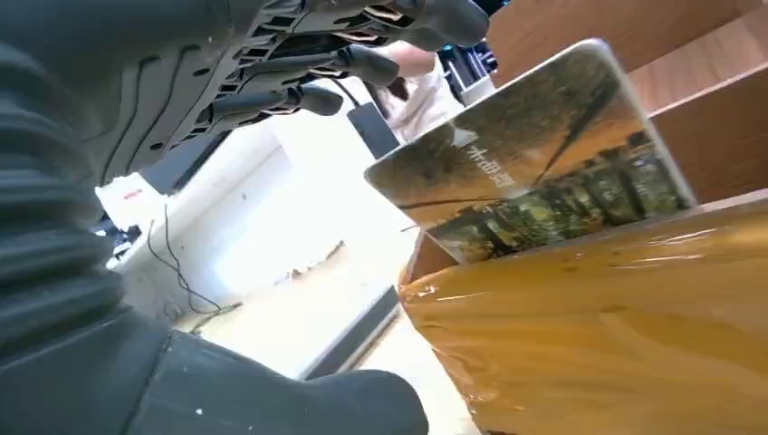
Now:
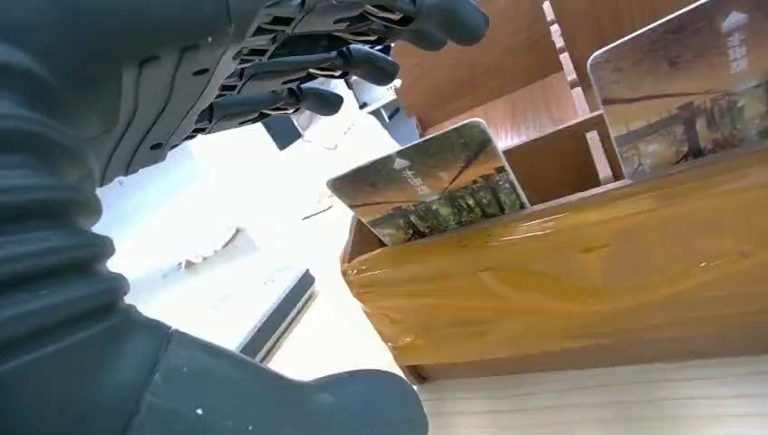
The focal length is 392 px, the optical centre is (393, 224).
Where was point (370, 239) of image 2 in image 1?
[439, 255]
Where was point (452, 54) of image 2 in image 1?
[565, 18]
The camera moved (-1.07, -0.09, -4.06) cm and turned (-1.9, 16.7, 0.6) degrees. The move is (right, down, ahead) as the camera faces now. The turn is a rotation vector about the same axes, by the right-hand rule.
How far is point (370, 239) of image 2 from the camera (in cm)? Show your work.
Match in image 1: (439, 255)
Lens distortion: small
With the camera's turn undone = (439, 255) rotated by (1.9, -16.7, -0.6) degrees = (324, 242)
Parallax in x = 324 - 370 = -46 px
Pixels from centre = 324 - 393 = -69 px
Depth = (focal length · move right - pixels from centre · move ahead) / parallax = (392 · (-1.07) - (-69) · (-4.06)) / (-46) = (-419.44 - 280.14) / (-46) = -699.58 / (-46) = 15.2 cm
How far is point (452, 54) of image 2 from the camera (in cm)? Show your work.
Match in image 1: (565, 18)
Lens distortion: small
With the camera's turn undone = (565, 18) rotated by (1.9, -16.7, -0.6) degrees = (441, 17)
Parallax in y = 17 - 54 = -37 px
Pixels from centre = 17 - 224 = -207 px
Depth = (focal length · move down - pixels from centre · move ahead) / parallax = (392 · (-0.09) - (-207) · (-4.06)) / (-37) = (-35.28 - 840.42) / (-37) = -875.7 / (-37) = 23.7 cm
